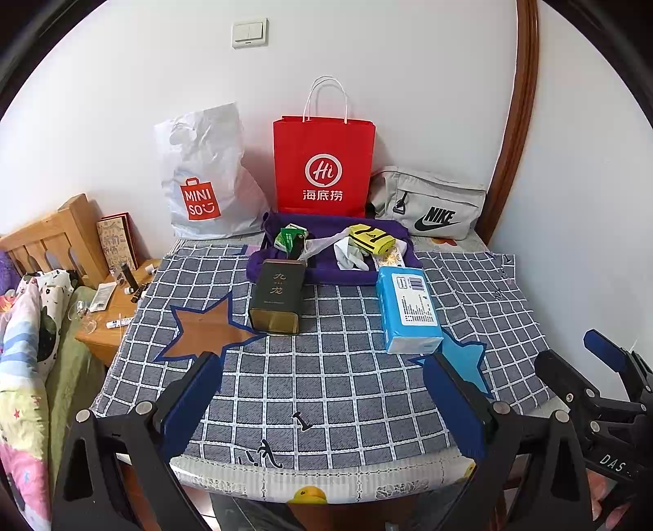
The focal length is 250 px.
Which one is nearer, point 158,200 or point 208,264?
point 208,264

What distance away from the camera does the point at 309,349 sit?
1.293 ft

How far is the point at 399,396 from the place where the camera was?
0.339m

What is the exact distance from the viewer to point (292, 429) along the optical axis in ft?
0.976

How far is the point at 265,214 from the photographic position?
0.565m

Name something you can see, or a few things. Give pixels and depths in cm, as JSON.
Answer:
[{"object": "green packet", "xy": [291, 239], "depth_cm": 54.0}, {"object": "purple fabric tray", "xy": [340, 276], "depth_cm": 48.1}, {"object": "yellow rolled sock", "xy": [369, 239], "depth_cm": 50.8}, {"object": "blue tissue pack", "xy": [408, 309], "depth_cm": 39.0}, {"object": "dark tea tin", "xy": [278, 296], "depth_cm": 38.7}, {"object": "red paper bag", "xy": [323, 168], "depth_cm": 53.7}]

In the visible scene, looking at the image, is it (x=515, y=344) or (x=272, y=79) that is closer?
(x=515, y=344)

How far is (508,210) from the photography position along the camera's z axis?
2.174 ft

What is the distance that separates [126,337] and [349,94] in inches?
29.30

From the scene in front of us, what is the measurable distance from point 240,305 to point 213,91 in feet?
1.807

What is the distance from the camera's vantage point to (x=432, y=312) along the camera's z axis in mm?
388

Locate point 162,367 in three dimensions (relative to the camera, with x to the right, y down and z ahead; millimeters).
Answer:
(-261, 136, 333)

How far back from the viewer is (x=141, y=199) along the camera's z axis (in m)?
0.637

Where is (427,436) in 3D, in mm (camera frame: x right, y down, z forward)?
(151, 218, 290)

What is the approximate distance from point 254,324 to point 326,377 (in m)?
0.145

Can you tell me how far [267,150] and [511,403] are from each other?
2.621 ft

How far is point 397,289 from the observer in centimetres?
41.9

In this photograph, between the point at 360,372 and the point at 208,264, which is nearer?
the point at 360,372
